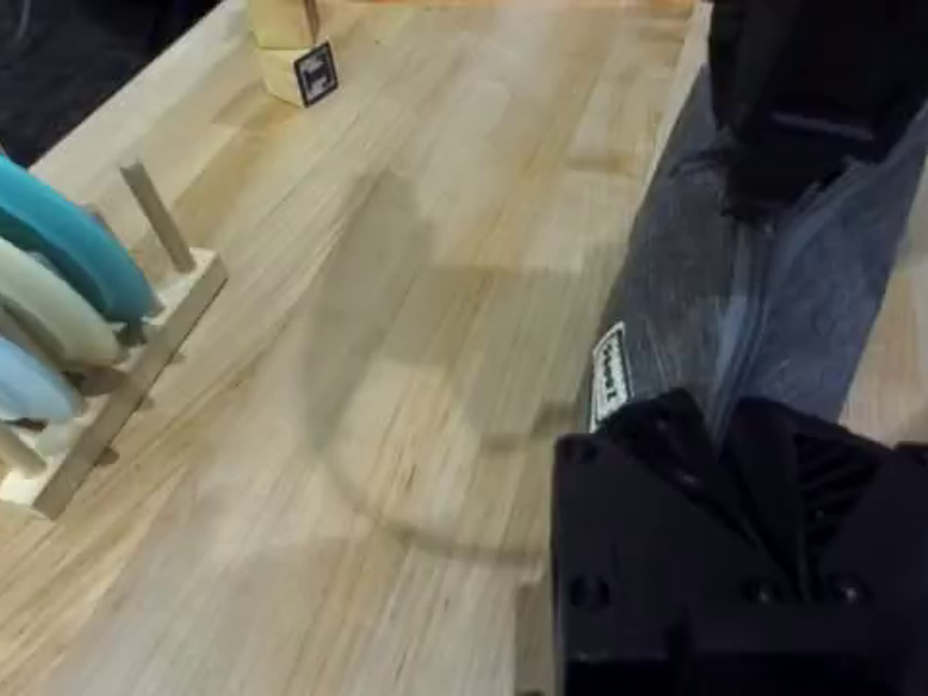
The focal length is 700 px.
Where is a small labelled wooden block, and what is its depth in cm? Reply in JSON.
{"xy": [298, 68], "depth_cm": 39.3}
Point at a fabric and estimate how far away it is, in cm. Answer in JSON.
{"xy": [745, 298], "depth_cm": 20.7}
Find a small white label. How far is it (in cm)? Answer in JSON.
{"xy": [611, 374], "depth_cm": 22.9}
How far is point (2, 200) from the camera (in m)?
0.21
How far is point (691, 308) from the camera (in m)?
0.22
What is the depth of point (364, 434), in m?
0.28
